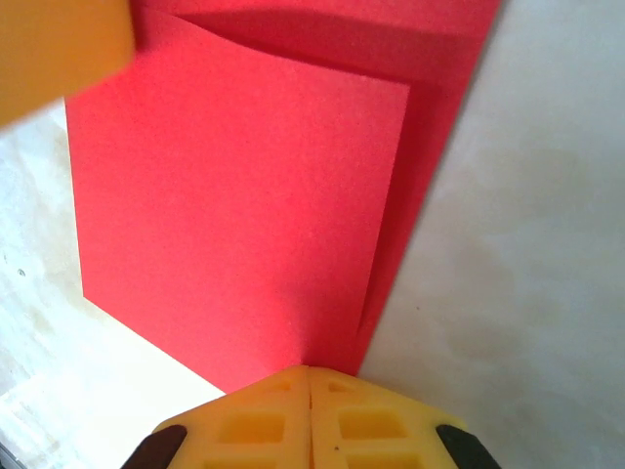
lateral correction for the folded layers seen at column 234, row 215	Left
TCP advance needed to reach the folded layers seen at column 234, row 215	0.8 cm
